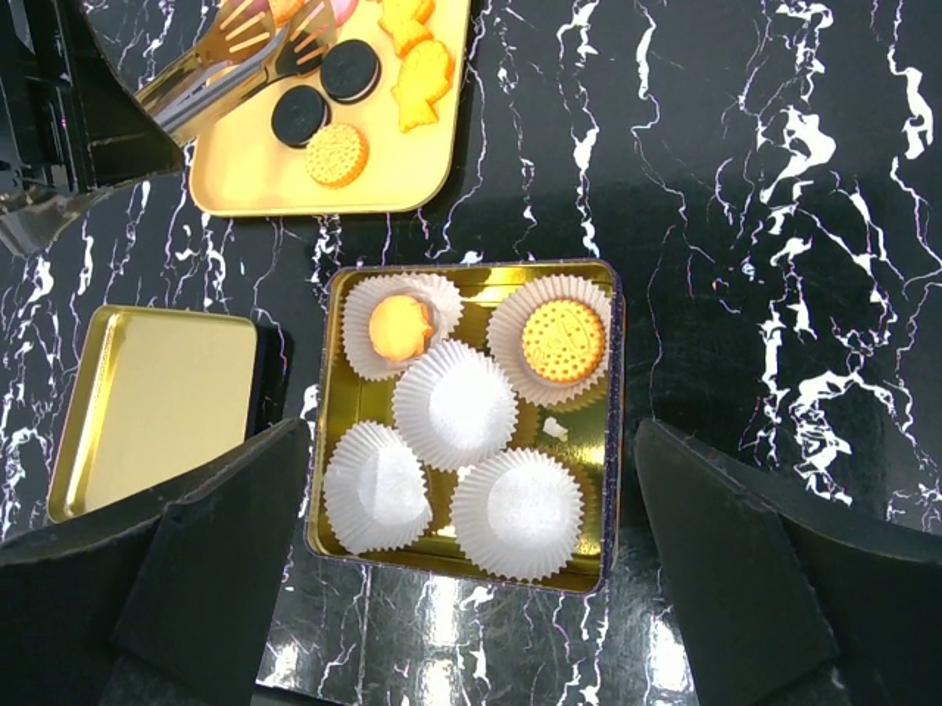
the patterned yellow biscuit @ (427, 69) distance to camera: 0.389 m
less depth (the gold tin @ (162, 396) vs the orange cookie @ (564, 334)): the orange cookie
longest side of the patterned yellow biscuit @ (427, 69): 0.063 m
